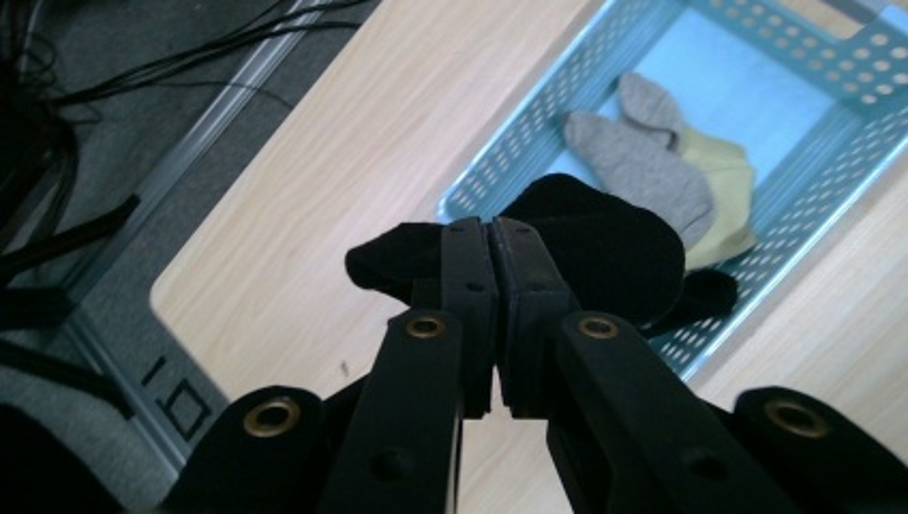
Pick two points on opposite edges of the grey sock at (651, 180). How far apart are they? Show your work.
True size ~ 13.7 cm
Edges: (568, 120), (709, 221)
Size in the image = sqrt((709 - 568)**2 + (221 - 120)**2) = 173 px
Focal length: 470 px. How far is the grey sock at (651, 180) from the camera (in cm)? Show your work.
Distance from the camera = focal length * true size / size in the image = 470 * 13.7 / 173 = 37.2 cm
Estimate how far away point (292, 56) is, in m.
1.222
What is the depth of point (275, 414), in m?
0.061
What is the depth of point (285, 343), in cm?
46.1
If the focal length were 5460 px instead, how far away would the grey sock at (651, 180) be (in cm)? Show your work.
Distance from the camera = focal length * true size / size in the image = 5460 * 13.7 / 173 = 432.4 cm
